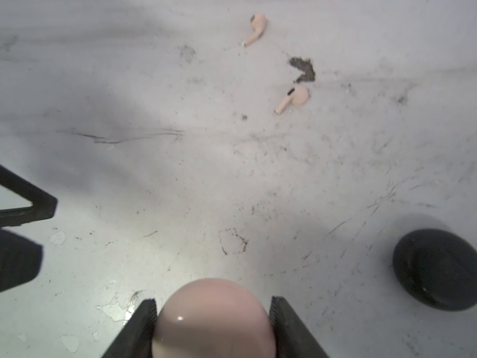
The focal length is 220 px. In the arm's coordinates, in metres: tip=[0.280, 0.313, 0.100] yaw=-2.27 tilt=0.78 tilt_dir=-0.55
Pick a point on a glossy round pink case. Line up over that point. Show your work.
Glossy round pink case: at (213, 332)
Going straight down, the gripper lands at: (212, 310)
Offset right in the image ≈ 0.003 m
Offset up in the image ≈ -0.002 m
Image right, in the arm's axes = (cos(yaw), sin(yaw)) = (cos(-2.27), sin(-2.27)) = (-0.644, -0.765)
Image up, in the arm's axes = (-sin(yaw), cos(yaw)) = (0.765, -0.644)
Move = offset right × image right + offset up × image up = 0.003 × (-0.644, -0.765) + (-0.002) × (0.765, -0.644) = (-0.003, -0.001) m
Target = tip + move = (0.280, 0.313) + (-0.003, -0.001) = (0.277, 0.312) m
Distance to move = √((-0.003)² + (-0.001)²) = 0.003 m
Lined up already (within 0.02 m)? 0.003 < 0.02, so yes
